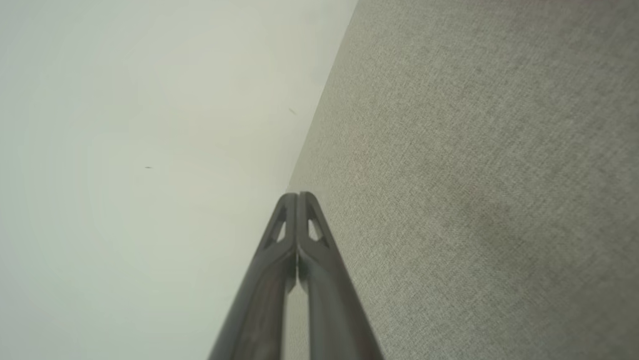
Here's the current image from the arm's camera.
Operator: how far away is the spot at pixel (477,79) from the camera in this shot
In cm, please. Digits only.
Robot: 17.2
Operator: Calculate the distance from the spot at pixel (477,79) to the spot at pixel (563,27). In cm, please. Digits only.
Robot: 4.4
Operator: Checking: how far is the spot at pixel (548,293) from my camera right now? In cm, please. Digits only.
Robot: 11.9
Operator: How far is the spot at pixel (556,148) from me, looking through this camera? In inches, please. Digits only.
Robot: 5.0
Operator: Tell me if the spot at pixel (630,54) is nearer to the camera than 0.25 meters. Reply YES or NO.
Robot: YES
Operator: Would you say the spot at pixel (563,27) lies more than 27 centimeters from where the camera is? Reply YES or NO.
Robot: NO
